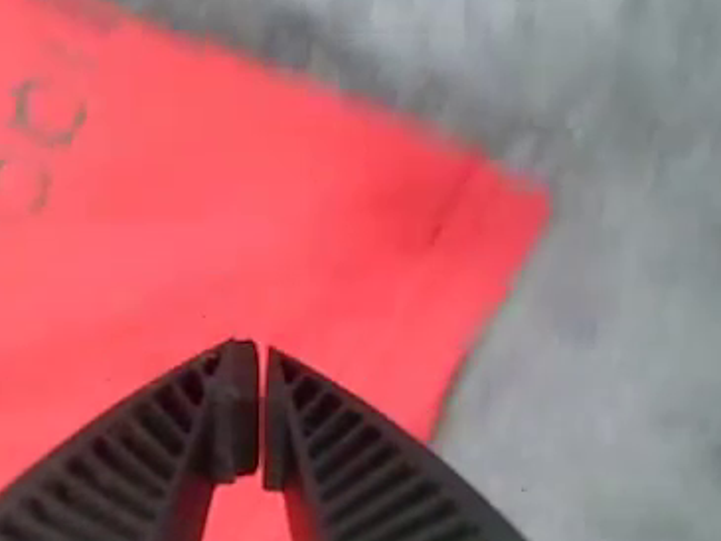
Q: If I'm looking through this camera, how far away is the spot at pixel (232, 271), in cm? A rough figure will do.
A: 18 cm.
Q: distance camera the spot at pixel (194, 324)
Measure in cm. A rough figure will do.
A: 18 cm.
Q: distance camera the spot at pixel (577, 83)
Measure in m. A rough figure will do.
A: 0.17 m.
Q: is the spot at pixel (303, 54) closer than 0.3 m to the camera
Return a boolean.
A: True
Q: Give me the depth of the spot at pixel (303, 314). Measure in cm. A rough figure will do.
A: 18 cm.
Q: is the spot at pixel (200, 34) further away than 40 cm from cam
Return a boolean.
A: False
